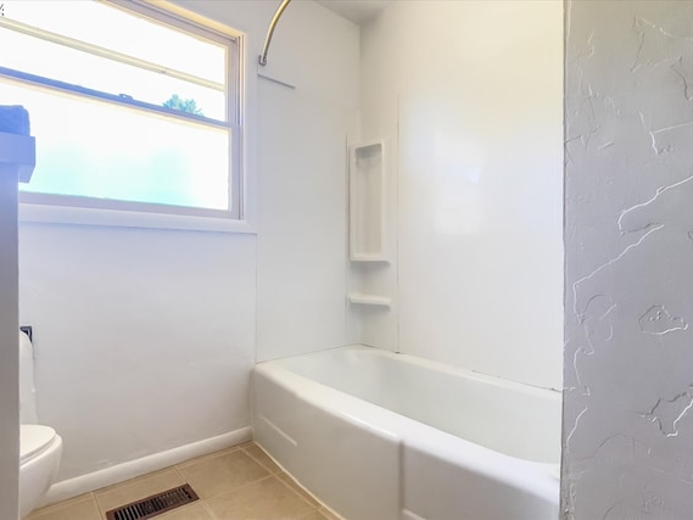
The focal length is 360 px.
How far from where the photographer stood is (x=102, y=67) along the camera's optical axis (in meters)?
1.67

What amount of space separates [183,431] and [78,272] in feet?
2.99

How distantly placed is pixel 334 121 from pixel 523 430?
204cm

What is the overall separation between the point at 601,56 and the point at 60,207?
1.81 metres

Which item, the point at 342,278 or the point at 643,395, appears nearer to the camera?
the point at 643,395

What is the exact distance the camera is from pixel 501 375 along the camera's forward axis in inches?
70.4

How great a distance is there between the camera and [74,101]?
1.59 m

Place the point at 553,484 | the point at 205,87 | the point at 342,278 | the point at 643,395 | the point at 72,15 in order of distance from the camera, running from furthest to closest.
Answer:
the point at 342,278 > the point at 205,87 > the point at 72,15 > the point at 553,484 > the point at 643,395

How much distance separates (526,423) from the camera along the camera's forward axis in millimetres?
1608

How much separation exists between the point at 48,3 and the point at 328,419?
212 centimetres

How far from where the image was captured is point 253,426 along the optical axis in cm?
202

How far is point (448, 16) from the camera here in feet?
6.51

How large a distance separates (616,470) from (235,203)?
193 centimetres

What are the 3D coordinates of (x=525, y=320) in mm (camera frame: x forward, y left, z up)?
(1706, -833, -284)

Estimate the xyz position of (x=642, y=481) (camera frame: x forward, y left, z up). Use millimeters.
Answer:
(466, -375, -281)

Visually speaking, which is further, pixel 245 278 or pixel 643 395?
pixel 245 278

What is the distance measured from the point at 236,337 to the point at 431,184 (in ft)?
4.55

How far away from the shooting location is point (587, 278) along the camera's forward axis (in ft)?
1.70

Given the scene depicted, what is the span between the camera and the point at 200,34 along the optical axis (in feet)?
6.35

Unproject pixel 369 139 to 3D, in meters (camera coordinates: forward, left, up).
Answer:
(2.45, -0.15, 0.81)

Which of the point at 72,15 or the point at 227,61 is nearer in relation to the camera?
the point at 72,15

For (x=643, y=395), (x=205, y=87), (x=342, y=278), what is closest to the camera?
(x=643, y=395)

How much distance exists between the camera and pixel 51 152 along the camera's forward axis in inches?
60.1
